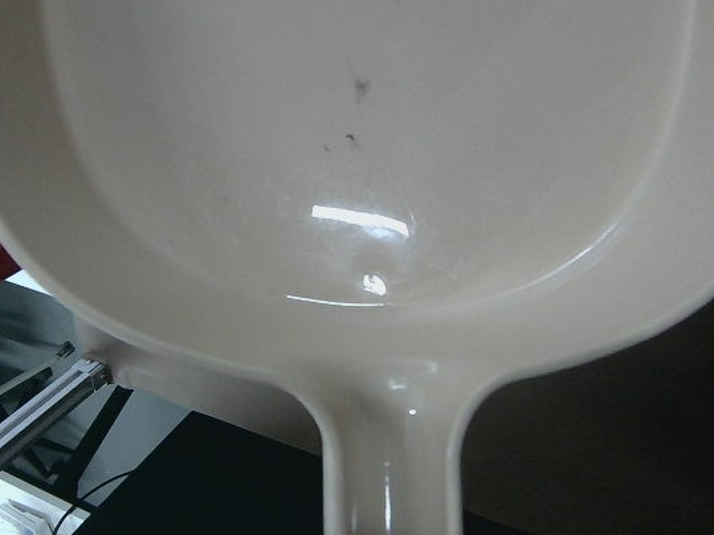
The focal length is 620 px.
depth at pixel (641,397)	49.0 cm
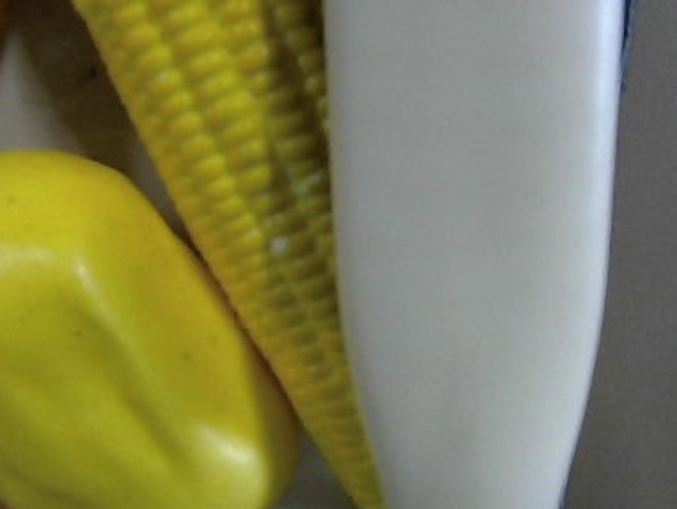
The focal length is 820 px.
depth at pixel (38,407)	15.7 cm
